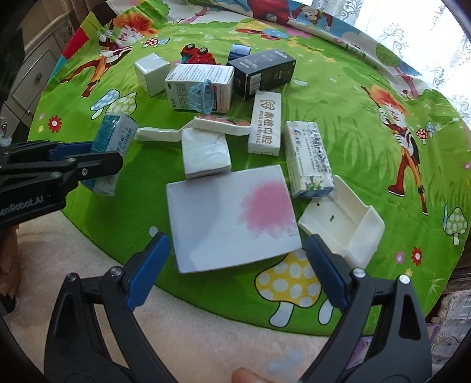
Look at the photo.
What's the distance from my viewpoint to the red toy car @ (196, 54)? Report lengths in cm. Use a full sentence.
The red toy car @ (196, 54) appears at a camera distance of 19 centimetres.
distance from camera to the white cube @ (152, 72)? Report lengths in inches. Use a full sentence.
From the viewpoint of this photo, the white cube @ (152, 72) is 7 inches away.
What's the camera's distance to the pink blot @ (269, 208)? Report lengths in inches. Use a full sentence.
The distance between the lens and the pink blot @ (269, 208) is 5 inches.
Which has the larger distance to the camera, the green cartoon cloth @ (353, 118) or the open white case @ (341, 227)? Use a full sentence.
From the camera's viewpoint, the farther of the green cartoon cloth @ (353, 118) and the open white case @ (341, 227) is the green cartoon cloth.
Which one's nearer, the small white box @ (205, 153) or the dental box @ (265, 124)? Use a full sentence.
When the small white box @ (205, 153) and the dental box @ (265, 124) are compared by distance to the camera, the closer is the small white box.
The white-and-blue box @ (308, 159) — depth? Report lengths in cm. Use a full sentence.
From where the picture was taken, the white-and-blue box @ (308, 159) is about 15 centimetres away.
